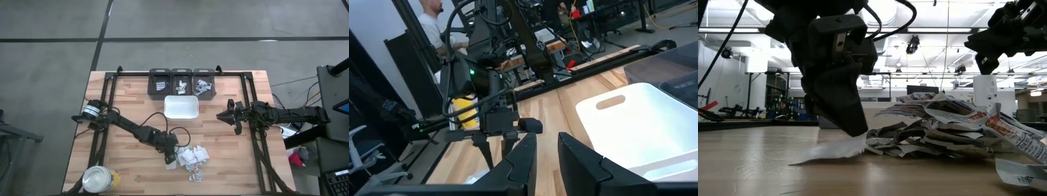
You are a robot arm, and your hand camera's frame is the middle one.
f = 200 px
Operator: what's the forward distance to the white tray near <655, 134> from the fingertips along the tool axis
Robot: That'd be 21.3 centimeters.
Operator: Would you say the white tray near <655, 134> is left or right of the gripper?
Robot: I'm going with right.
